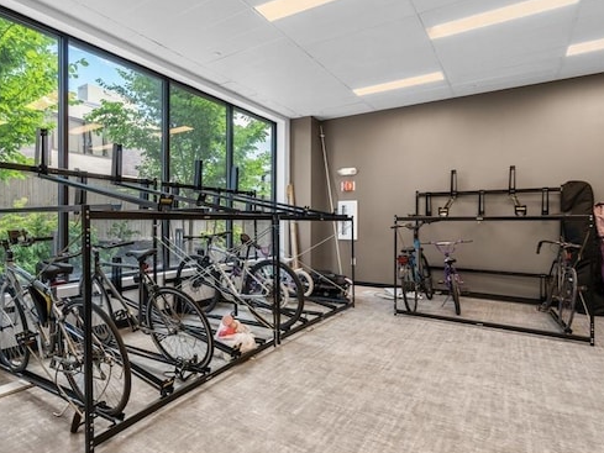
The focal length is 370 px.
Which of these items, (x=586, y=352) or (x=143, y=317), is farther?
(x=586, y=352)

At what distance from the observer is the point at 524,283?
5.33 metres

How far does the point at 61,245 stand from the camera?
11.0 feet

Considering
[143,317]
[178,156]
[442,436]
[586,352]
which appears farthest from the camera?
[178,156]

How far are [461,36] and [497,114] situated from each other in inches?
81.4

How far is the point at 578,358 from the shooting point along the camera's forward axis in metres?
3.28

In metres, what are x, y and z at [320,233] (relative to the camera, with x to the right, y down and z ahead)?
(0.31, 0.13, 6.66)

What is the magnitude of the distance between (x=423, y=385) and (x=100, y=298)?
2.55m

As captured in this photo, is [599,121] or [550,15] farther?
[599,121]

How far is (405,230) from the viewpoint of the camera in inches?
239

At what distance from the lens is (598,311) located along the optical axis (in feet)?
15.6

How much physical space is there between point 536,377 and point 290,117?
17.1 ft

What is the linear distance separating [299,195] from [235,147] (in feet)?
4.97

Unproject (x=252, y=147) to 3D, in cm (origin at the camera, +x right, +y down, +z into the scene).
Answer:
(-86, -135, 613)

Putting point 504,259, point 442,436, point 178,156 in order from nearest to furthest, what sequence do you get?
1. point 442,436
2. point 178,156
3. point 504,259

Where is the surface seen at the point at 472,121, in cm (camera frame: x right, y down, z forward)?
(248, -156, 566)

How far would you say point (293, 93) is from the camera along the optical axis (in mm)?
5323

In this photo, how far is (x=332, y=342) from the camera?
3500 millimetres

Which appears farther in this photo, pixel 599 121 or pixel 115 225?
pixel 599 121

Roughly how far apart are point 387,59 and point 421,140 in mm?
1951

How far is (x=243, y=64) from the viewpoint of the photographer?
431 centimetres

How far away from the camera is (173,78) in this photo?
14.7 feet

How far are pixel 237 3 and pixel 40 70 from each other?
195 cm
